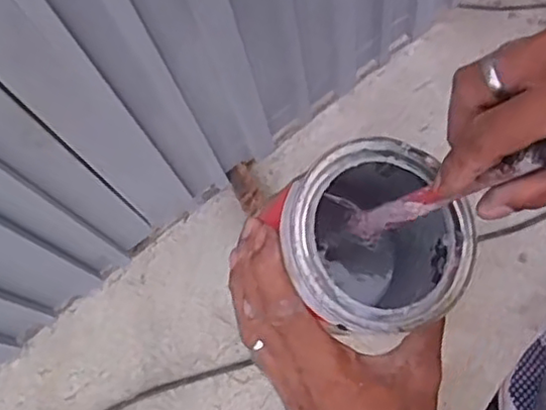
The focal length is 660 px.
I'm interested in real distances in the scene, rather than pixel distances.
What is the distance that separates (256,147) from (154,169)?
0.276 m

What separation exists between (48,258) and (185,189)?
0.958ft

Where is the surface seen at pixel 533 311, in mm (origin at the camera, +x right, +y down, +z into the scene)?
(550, 225, 1380)

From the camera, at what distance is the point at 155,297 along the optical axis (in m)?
1.440

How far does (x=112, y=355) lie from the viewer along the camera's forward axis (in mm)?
1408

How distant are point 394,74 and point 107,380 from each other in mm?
956

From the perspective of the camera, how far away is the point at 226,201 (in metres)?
1.504

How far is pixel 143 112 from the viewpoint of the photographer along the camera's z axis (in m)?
1.025

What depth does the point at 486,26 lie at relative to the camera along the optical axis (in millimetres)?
1529

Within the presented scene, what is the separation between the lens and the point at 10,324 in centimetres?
128.9

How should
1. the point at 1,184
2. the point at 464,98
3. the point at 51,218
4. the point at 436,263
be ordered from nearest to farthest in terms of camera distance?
the point at 464,98 < the point at 436,263 < the point at 1,184 < the point at 51,218

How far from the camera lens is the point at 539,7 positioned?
60.98 inches

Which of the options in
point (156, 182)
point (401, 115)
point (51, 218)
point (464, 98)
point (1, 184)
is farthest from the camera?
point (401, 115)

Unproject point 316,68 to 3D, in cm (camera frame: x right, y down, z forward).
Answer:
(9.0, -28.5, 137.1)

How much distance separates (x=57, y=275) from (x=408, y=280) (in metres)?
0.957

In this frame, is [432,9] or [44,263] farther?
[432,9]

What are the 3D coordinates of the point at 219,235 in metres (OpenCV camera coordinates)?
(-0.122, 0.070, 1.506)

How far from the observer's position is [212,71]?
106.1 cm

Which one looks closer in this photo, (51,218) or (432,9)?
(51,218)

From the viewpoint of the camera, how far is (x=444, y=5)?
149.0cm

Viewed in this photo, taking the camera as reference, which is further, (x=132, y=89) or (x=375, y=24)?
(x=375, y=24)

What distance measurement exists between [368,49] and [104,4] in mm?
788

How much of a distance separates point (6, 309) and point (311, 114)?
745 millimetres
